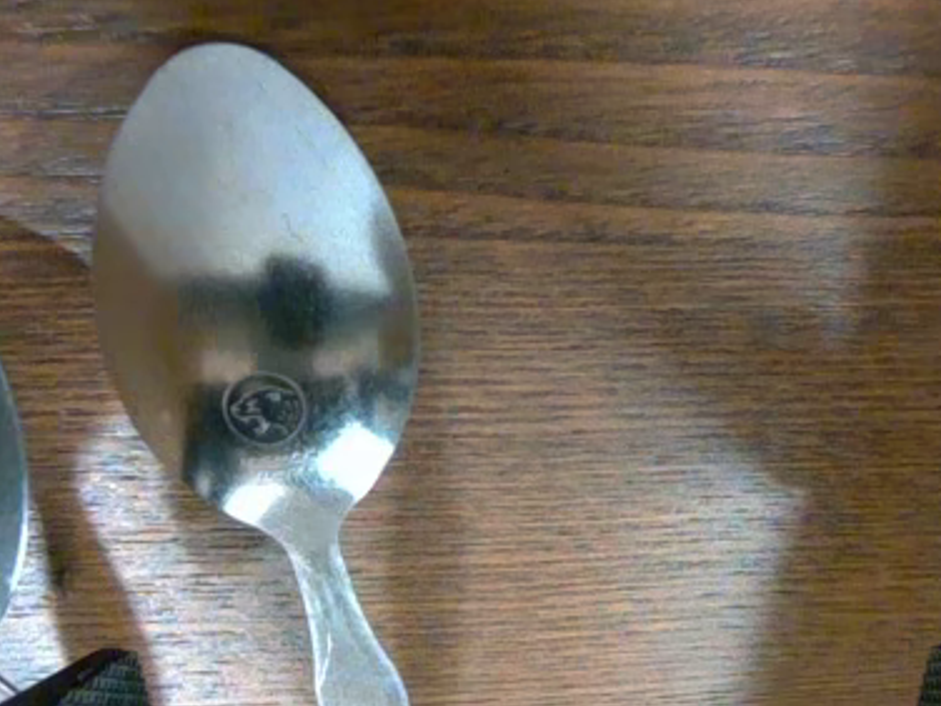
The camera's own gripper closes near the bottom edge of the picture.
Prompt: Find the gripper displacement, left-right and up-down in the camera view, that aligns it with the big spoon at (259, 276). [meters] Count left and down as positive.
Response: [+0.025, -0.050]

